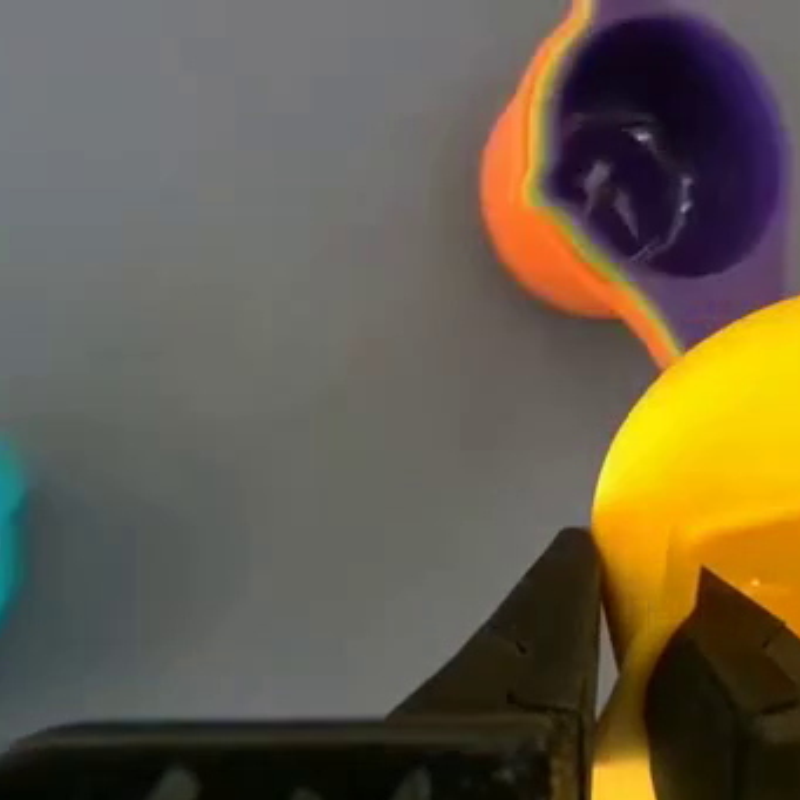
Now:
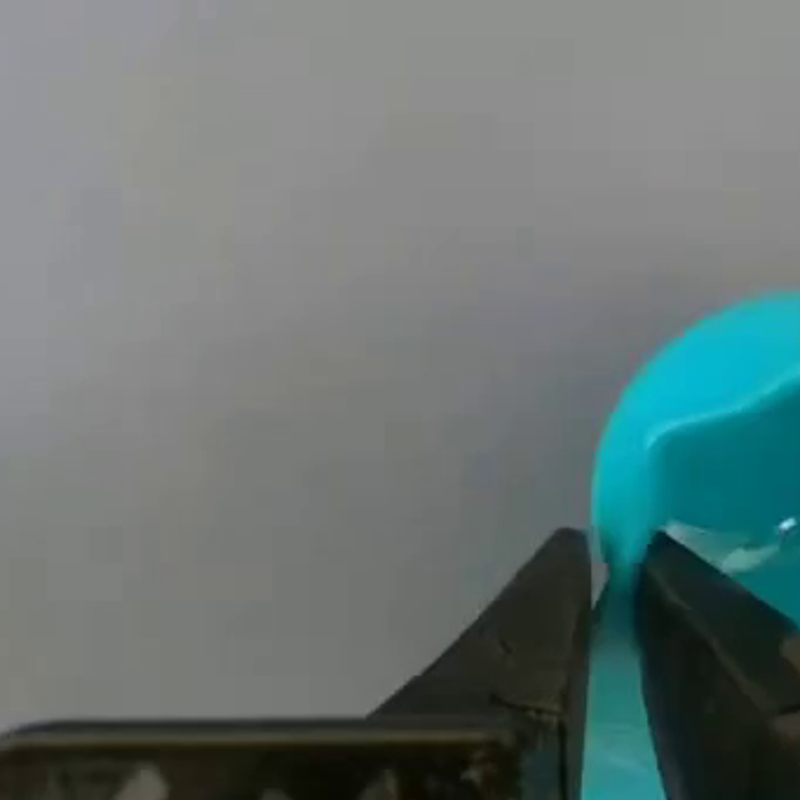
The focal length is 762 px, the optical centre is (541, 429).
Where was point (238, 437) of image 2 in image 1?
out of view
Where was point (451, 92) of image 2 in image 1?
out of view
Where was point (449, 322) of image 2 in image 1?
out of view
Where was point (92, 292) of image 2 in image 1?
out of view
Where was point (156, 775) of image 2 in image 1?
on the gripper
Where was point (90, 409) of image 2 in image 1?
out of view
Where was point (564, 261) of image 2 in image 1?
out of view
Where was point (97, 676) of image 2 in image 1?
out of view
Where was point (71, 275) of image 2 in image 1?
out of view
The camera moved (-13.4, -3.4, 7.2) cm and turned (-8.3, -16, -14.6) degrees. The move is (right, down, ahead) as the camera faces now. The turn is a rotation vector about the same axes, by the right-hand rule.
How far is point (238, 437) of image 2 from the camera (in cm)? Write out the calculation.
Same point in image 1: out of view, so can't triangulate
Estimated depth ≈ 13.7 cm
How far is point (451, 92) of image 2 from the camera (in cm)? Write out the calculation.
Same point in image 1: out of view, so can't triangulate
Estimated depth ≈ 12.7 cm
